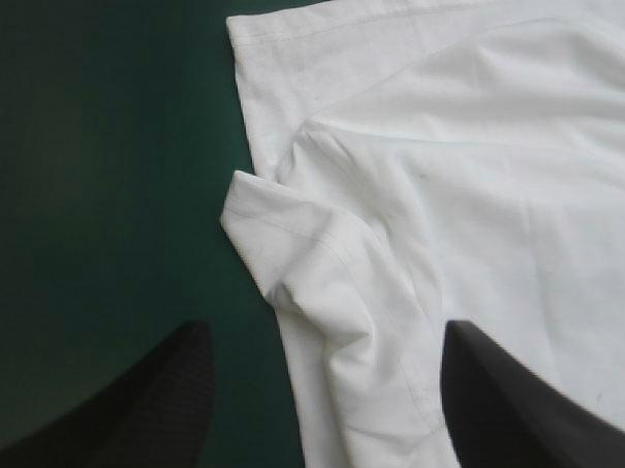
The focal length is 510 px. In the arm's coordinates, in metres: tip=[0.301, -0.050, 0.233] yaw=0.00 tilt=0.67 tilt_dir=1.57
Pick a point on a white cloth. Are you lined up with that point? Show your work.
White cloth: at (458, 154)
Going straight down, the gripper lands at: (330, 372)
Error right in the image ≈ 0.080 m
Error up in the image ≈ 0.125 m
Image right, in the arm's axes = (cos(yaw), sin(yaw)) = (cos(0.00), sin(0.00)) = (1.000, 0.000)
Image up, in the arm's axes = (-sin(yaw), cos(yaw)) = (0.000, 1.000)
Move = error right × image right + error up × image up = 0.080 × (1.000, 0.000) + 0.125 × (0.000, 1.000) = (0.080, 0.125) m
Target = tip + move = (0.301, -0.050) + (0.080, 0.125) = (0.381, 0.075) m
Length of the move = √(0.080² + 0.125²) = 0.148 m
Lined up (within 0.02 m)? 0.148 ≥ 0.02, so no
